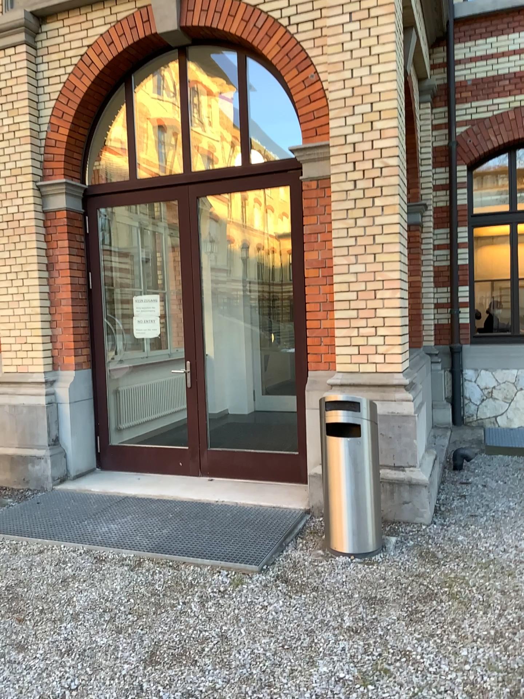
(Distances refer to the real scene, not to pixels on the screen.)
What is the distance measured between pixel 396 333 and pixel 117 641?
9.12ft

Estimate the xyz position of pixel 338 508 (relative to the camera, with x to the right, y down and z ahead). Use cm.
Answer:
(50, 106, 371)

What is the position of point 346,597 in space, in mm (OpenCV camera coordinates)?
(473, 1412, 3191)

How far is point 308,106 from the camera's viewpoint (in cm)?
468

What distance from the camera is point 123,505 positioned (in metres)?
4.78

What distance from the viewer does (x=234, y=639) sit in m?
2.82

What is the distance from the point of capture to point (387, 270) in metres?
4.39

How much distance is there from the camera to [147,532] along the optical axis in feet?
13.6

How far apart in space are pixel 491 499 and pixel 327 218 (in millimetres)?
2597

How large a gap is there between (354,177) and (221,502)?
2.82 metres

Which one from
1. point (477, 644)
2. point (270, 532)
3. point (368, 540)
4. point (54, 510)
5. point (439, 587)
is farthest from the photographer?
point (54, 510)

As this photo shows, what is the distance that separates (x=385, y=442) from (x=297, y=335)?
1.14m

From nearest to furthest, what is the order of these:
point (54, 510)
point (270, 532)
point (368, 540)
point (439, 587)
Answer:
point (439, 587) → point (368, 540) → point (270, 532) → point (54, 510)

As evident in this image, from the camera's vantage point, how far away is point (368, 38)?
4.37m

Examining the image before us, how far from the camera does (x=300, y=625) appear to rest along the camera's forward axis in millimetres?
2928

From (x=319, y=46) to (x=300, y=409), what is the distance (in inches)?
114

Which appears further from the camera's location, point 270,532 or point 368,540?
point 270,532

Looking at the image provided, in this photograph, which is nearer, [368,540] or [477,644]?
[477,644]

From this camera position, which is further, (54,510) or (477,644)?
(54,510)

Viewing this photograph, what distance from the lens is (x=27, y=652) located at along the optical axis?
275cm

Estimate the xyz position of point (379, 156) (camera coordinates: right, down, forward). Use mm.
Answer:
(905, -1421, 4418)

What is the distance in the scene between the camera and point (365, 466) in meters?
3.72

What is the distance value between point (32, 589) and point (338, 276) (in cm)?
300
